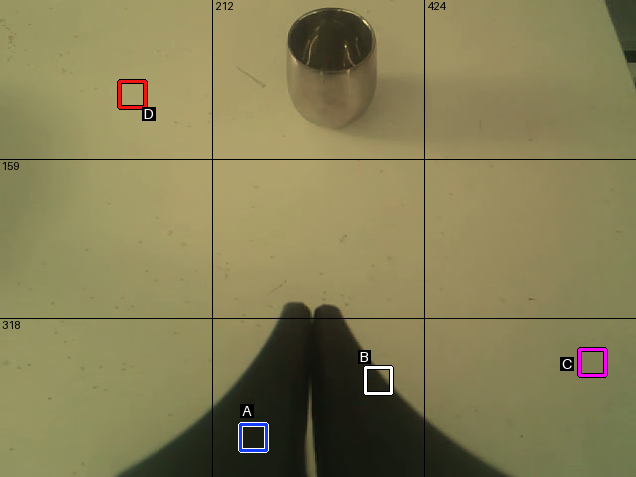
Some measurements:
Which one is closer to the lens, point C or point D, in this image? point C
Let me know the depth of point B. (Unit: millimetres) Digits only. 85
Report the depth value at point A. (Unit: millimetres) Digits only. 66
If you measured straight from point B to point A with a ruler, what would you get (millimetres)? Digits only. 27
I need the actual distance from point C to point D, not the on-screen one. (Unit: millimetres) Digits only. 438
